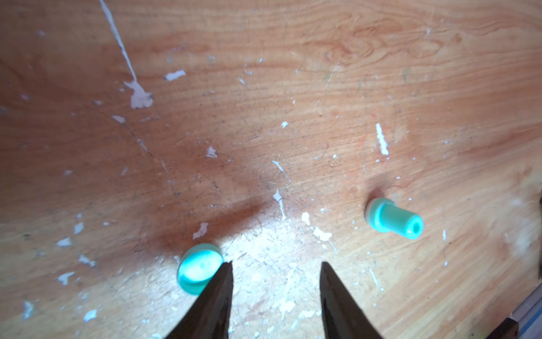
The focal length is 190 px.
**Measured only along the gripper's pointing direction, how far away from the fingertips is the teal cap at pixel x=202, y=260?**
1.2 cm

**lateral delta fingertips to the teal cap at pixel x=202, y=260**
4.2 cm left

